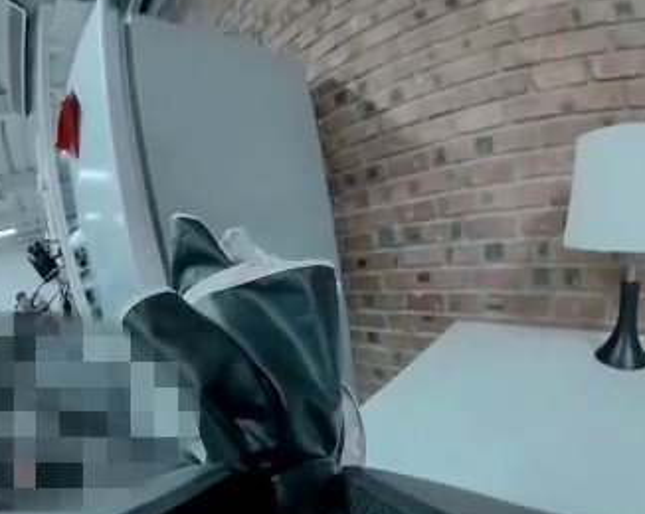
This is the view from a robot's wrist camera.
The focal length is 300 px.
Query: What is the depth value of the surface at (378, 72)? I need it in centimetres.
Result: I'd say 73.6 centimetres.
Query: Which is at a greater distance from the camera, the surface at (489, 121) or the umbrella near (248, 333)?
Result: The surface at (489, 121) is more distant.
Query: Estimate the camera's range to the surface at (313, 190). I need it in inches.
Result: It's 30.8 inches away.
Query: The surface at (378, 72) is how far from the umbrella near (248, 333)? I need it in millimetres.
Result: Just about 830 millimetres.
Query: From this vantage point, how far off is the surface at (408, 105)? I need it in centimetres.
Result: 70.8 centimetres, roughly.
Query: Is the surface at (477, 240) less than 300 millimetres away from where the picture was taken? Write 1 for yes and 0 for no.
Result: 0
